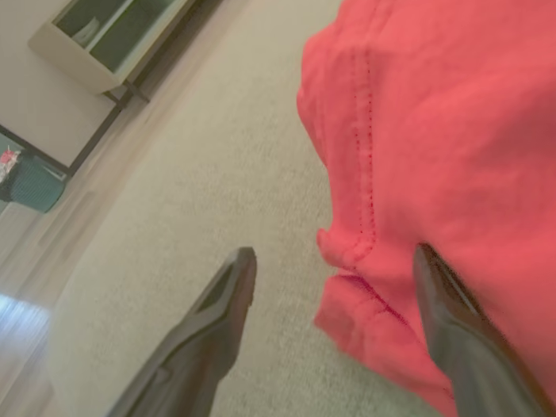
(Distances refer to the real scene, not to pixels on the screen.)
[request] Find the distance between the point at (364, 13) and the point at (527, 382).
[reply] 4.2 inches
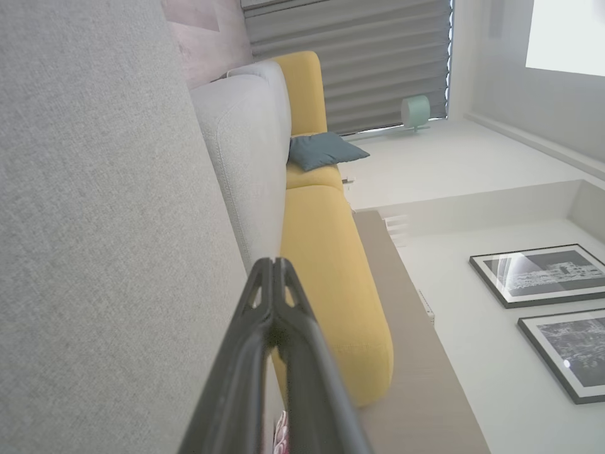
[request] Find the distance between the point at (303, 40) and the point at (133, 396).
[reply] 149.3 inches
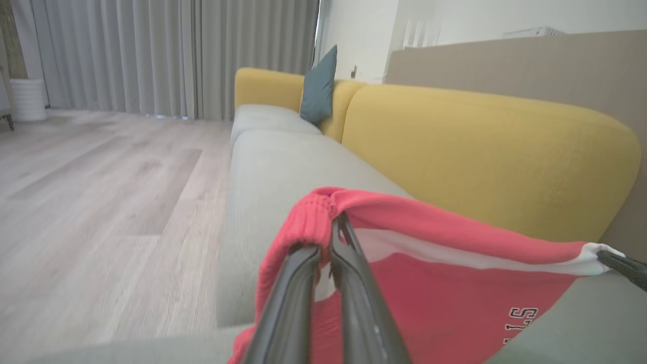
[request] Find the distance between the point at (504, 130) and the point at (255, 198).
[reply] 24.2 inches
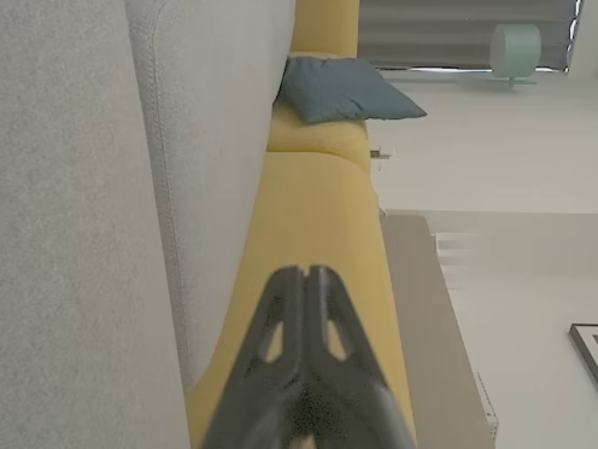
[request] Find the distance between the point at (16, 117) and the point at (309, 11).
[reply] 106.8 inches
